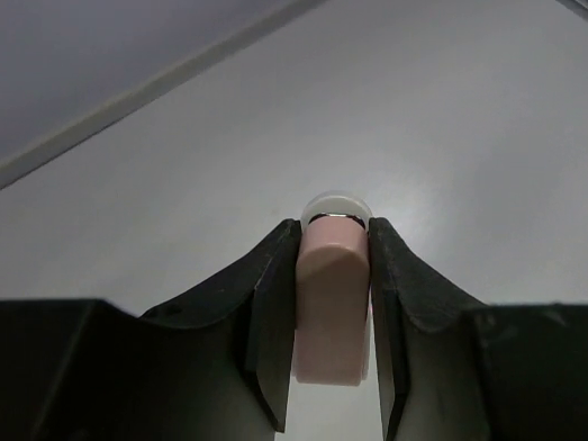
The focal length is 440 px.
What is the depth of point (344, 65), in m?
0.509
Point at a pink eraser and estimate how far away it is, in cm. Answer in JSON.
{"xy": [332, 266], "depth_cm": 12.2}
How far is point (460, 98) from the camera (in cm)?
49.0
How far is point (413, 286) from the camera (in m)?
0.086
